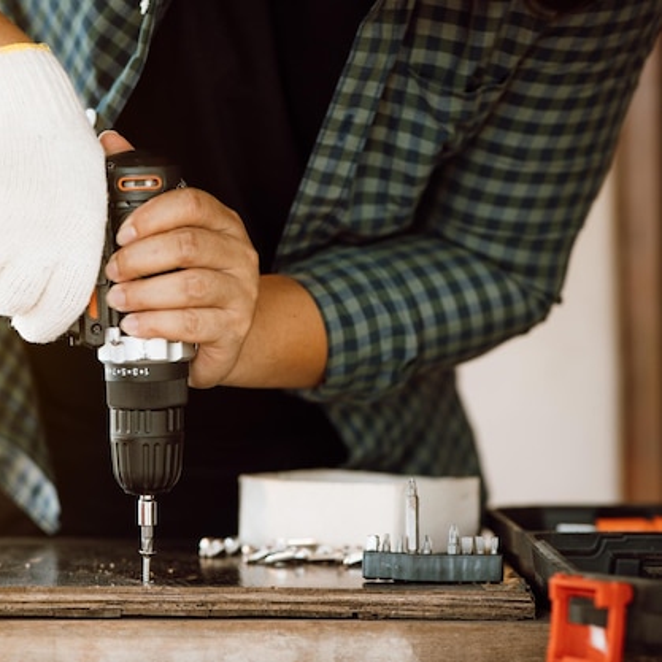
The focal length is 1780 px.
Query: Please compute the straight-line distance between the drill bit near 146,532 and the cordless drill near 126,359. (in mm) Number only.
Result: 96
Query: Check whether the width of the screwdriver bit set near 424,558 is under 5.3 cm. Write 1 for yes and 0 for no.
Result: 0
